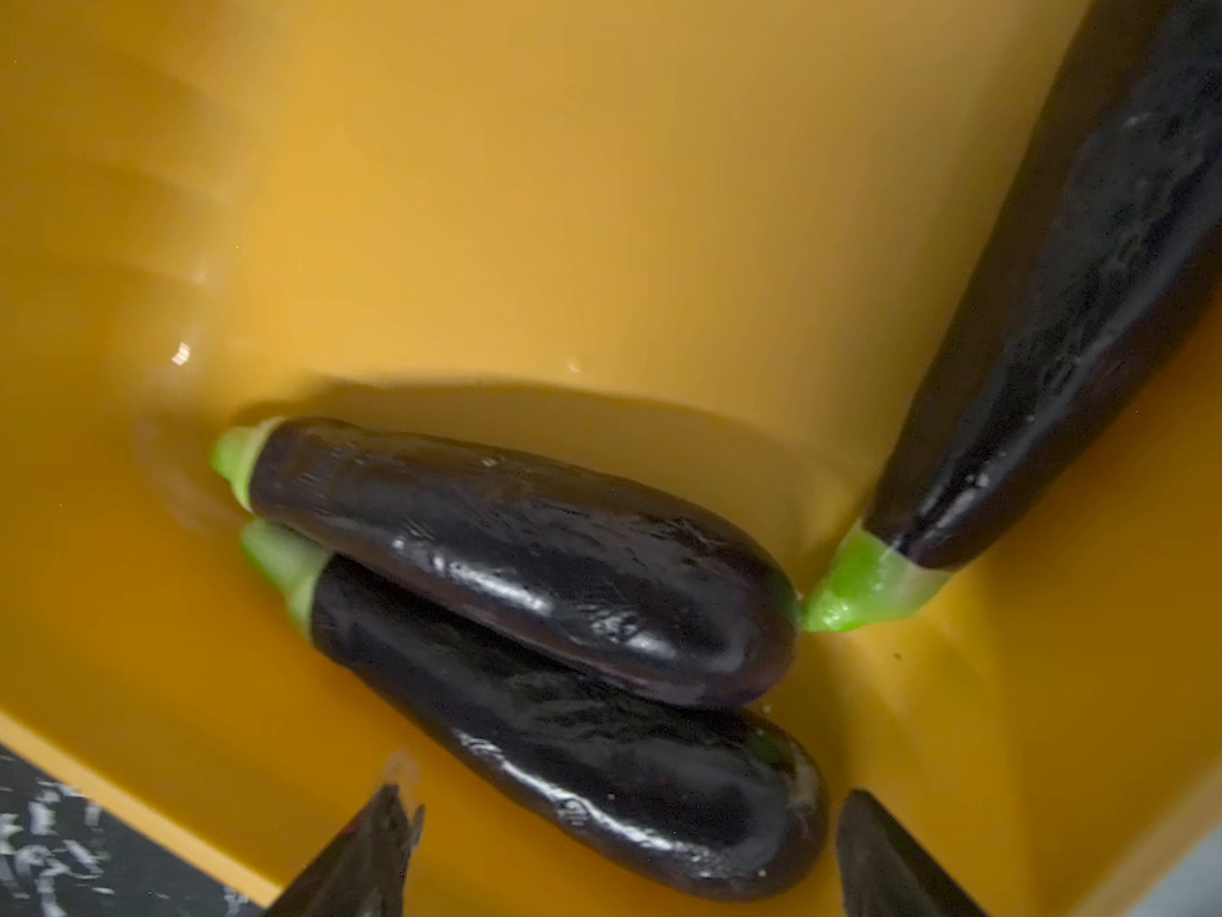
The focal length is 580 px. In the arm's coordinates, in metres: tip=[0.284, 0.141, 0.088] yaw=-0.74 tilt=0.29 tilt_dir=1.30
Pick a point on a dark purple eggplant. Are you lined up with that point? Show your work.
Dark purple eggplant: pixel (690, 793)
Where the gripper would land: (649, 701)
Error right in the picture ≈ 0.010 m
Error up in the picture ≈ -0.015 m
Picture right, in the arm's axes = (cos(yaw), sin(yaw)) = (cos(-0.74), sin(-0.74)) = (0.738, -0.674)
Picture up, in the arm's axes = (-sin(yaw), cos(yaw)) = (0.674, 0.738)
Move = error right × picture right + error up × picture up = 0.010 × (0.738, -0.674) + (-0.015) × (0.674, 0.738) = (-0.003, -0.018) m
Target = tip + move = (0.284, 0.141) + (-0.003, -0.018) = (0.281, 0.123) m
Distance to move = √((-0.003)² + (-0.018)²) = 0.018 m
Lined up (within 0.02 m)? 0.018 < 0.02, so yes
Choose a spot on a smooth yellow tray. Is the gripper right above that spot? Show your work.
Smooth yellow tray: pixel (593, 217)
Where the gripper would land: (649, 701)
Error right in the picture ≈ -0.018 m
Error up in the picture ≈ 0.101 m
Picture right, in the arm's axes = (cos(yaw), sin(yaw)) = (cos(-0.74), sin(-0.74)) = (0.738, -0.674)
Picture up, in the arm's axes = (-sin(yaw), cos(yaw)) = (0.674, 0.738)
Move = error right × picture right + error up × picture up = -0.018 × (0.738, -0.674) + 0.101 × (0.674, 0.738) = (0.055, 0.087) m
Target = tip + move = (0.284, 0.141) + (0.055, 0.087) = (0.339, 0.228) m
Distance to move = √(0.055² + 0.087²) = 0.103 m
Lined up (within 0.02 m)? 0.103 ≥ 0.02, so no
